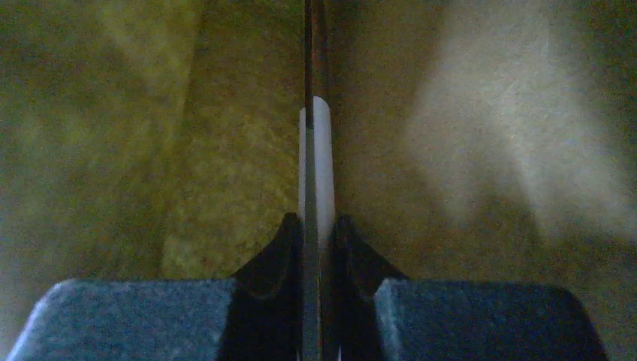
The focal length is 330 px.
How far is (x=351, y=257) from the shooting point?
0.09 metres

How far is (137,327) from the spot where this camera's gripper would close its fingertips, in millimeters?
119

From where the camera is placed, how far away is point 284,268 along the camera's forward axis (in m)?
0.09

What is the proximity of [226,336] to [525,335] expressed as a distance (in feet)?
0.10

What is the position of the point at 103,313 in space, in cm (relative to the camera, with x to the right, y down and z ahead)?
(-2.3, 1.3, 3.3)

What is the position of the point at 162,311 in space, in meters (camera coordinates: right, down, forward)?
(-0.016, 0.013, 0.033)

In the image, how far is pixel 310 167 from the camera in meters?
0.13

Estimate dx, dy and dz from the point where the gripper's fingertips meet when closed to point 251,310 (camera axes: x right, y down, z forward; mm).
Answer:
(-6, -3, -117)

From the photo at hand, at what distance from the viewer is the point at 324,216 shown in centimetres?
12.0

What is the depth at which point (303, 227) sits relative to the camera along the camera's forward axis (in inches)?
4.59

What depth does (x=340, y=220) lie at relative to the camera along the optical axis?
0.13 metres

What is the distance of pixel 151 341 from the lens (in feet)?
0.10

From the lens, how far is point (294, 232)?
0.378 ft

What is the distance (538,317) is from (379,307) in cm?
1.6

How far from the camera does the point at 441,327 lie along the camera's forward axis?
0.104ft

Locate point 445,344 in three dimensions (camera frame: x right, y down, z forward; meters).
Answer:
(0.012, 0.015, 0.031)
